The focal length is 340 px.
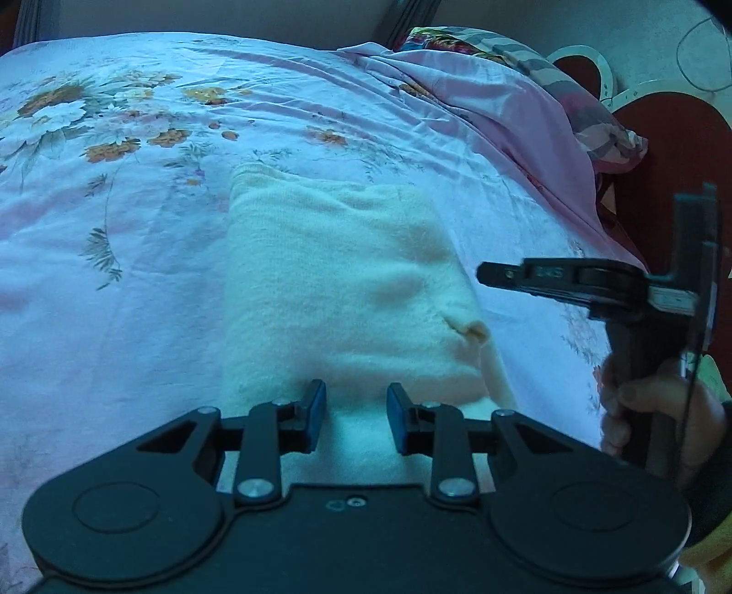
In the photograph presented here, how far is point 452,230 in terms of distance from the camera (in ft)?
1.199

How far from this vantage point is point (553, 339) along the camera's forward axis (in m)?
0.329

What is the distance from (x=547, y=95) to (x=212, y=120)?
2.304ft

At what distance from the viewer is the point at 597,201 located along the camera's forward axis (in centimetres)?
80.1

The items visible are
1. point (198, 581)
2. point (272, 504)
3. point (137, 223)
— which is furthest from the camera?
point (137, 223)

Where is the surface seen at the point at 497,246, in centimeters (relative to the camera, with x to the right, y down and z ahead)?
(17.4, -7.9, 39.5)

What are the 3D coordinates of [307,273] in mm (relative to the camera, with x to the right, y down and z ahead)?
(-30, -21, 200)

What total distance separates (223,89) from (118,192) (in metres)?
0.304

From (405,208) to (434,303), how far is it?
10.3 centimetres

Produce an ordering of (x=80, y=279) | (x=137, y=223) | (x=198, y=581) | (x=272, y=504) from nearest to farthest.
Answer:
(x=198, y=581) → (x=272, y=504) → (x=80, y=279) → (x=137, y=223)

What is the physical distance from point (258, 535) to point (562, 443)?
0.074 meters

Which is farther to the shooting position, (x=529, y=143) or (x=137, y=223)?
(x=529, y=143)

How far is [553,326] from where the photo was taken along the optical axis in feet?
1.133

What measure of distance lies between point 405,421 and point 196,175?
0.283m

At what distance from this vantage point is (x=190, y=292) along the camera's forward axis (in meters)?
0.201

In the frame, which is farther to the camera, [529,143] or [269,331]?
[529,143]

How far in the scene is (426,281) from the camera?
22.7 centimetres

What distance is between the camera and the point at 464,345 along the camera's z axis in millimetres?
199

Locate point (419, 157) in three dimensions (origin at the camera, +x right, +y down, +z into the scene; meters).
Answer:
(0.091, -0.224, 0.462)

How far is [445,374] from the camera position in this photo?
18.1cm

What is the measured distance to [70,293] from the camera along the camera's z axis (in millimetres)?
162

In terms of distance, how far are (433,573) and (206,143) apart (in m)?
0.389

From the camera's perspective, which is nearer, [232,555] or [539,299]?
[232,555]
